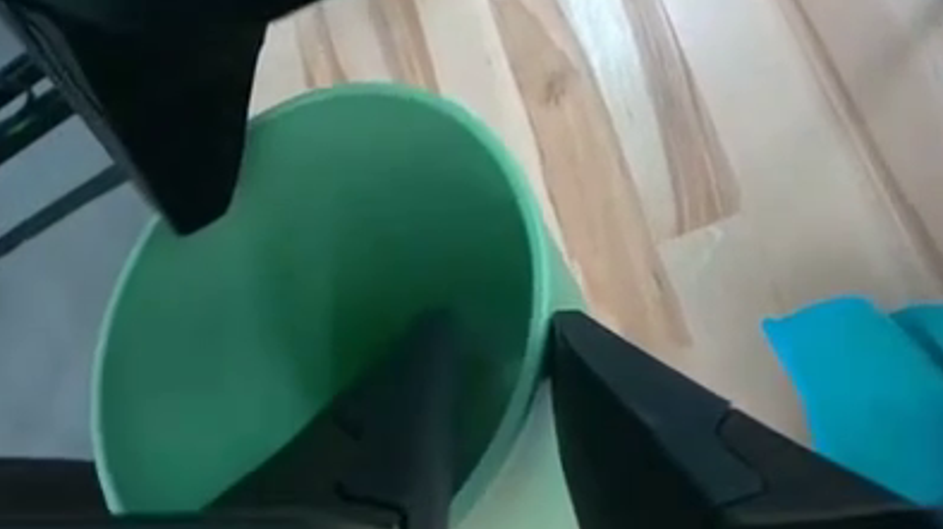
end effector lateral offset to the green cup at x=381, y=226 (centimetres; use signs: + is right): -2.4
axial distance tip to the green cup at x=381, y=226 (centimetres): 5.7
